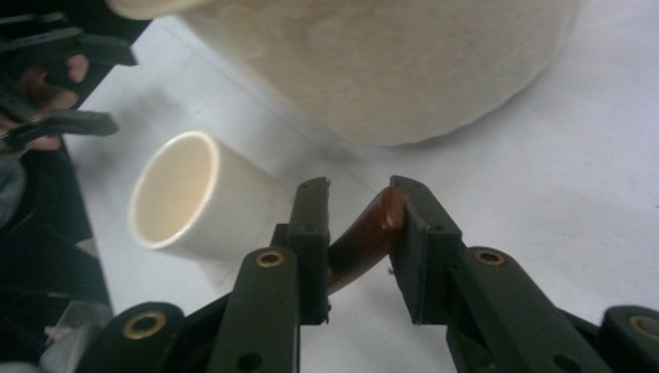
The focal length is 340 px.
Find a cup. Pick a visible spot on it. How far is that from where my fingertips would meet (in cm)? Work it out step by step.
Where the fingertips would meet: pixel (355, 205), depth ≈ 11.2 cm
Cup: pixel (209, 205), depth ≈ 14.9 cm
Forward = object depth - fingertip depth = 14.9 - 11.2 = 3.7 cm
Right of the fingertips ≈ -6.2 cm
Down from the fingertips ≈ 0.2 cm
Distance = √(forward² + right² + down²) = √(3.7² + (-6.2)² + 0.2²) = 7.2 cm
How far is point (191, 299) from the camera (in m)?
0.227
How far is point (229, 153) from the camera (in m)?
0.166
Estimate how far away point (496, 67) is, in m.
0.125
